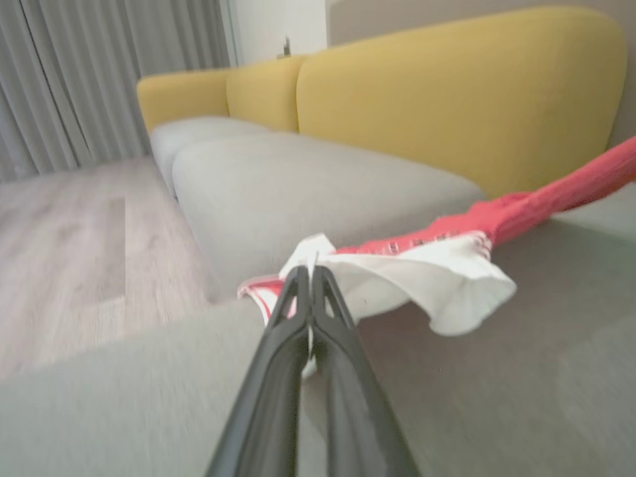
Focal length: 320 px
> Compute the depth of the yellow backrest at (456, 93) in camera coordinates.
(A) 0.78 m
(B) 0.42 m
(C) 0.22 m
(A) 0.78 m
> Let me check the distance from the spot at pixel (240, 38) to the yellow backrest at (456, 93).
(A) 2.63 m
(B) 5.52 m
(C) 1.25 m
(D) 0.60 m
(A) 2.63 m
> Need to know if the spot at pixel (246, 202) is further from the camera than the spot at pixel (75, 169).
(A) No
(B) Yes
(A) No
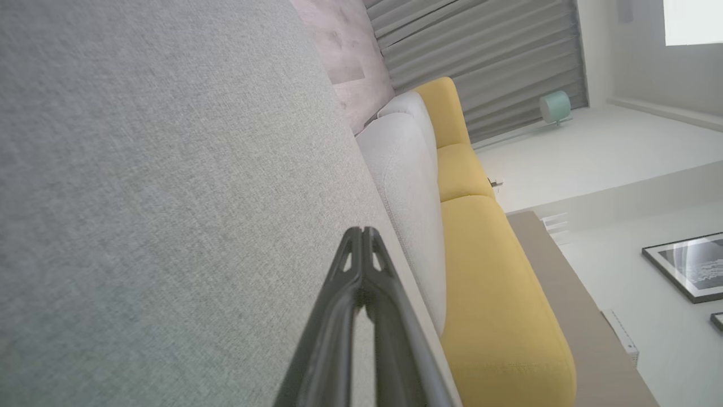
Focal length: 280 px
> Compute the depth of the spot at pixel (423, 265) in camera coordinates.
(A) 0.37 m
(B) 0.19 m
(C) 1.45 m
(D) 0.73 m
(D) 0.73 m
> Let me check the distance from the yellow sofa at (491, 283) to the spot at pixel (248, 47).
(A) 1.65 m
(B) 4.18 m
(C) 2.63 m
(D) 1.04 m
(D) 1.04 m
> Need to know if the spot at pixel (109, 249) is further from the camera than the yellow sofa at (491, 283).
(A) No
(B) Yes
(A) No
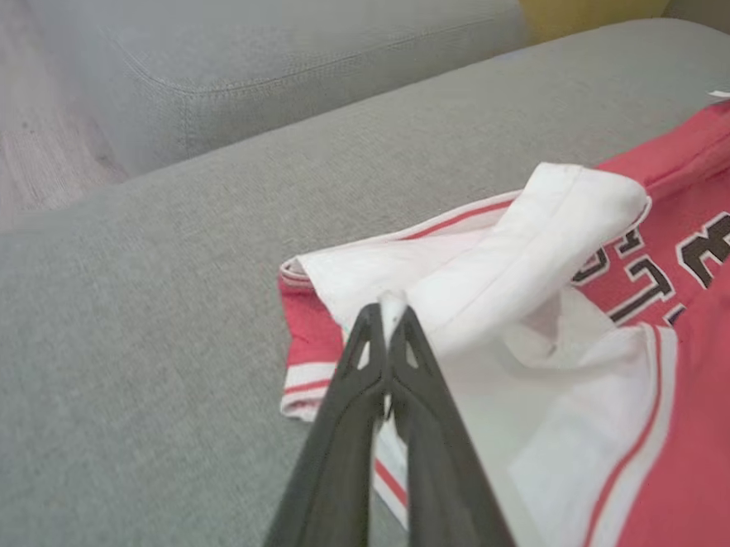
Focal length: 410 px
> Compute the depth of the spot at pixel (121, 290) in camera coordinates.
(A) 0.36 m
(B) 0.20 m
(B) 0.20 m
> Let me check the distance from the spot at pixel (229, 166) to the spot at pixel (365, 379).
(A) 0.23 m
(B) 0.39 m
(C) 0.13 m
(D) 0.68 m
(A) 0.23 m
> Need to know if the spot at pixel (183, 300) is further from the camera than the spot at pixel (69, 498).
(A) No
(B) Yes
(B) Yes
